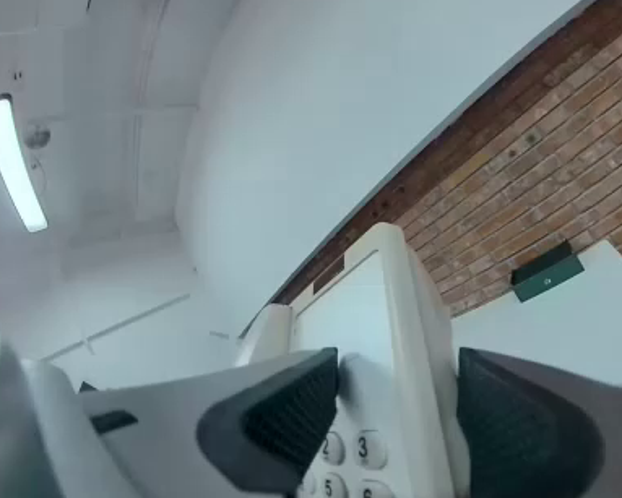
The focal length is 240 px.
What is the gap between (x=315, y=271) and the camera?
1615mm

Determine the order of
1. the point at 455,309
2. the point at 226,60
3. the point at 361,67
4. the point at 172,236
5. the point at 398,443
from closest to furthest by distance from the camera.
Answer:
the point at 398,443
the point at 361,67
the point at 455,309
the point at 226,60
the point at 172,236

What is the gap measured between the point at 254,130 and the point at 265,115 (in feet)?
0.47

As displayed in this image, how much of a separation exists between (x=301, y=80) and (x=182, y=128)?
162.2cm

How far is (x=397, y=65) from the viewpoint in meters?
0.71

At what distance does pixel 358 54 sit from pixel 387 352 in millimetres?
1092

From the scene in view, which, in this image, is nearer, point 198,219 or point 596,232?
point 596,232

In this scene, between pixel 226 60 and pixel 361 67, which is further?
pixel 226 60

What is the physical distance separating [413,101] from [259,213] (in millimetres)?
1156

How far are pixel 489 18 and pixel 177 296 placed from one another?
345.1cm

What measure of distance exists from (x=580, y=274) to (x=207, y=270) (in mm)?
2996

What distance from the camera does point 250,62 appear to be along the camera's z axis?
130.8 cm

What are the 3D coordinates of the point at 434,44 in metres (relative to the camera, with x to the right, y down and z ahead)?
(0.358, -0.691, 0.590)

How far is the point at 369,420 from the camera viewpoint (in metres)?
0.08

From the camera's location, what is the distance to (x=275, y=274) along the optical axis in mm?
1702

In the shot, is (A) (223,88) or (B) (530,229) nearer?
(B) (530,229)

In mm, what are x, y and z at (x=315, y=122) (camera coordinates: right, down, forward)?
(-3, -573, 1061)

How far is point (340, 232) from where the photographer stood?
1.35 metres

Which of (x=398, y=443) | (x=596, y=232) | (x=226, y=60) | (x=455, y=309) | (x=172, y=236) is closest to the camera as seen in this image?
(x=398, y=443)

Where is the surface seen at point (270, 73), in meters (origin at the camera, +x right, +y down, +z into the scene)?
(-0.275, -0.932, 1.204)

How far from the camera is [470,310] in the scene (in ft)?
3.01

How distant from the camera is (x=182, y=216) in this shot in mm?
2908

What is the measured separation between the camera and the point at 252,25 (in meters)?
1.23
